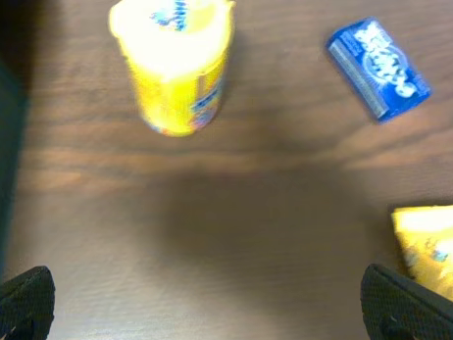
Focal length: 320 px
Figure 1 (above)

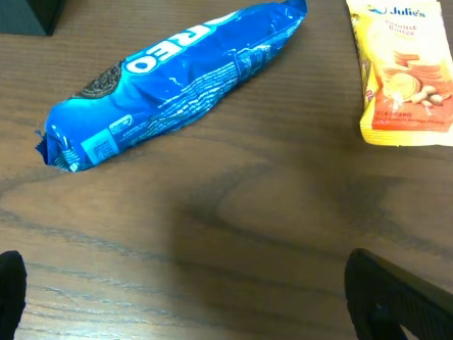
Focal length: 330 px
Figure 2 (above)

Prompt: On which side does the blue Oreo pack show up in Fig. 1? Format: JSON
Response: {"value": "right"}

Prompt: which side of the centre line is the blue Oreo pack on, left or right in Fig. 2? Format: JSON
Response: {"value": "left"}

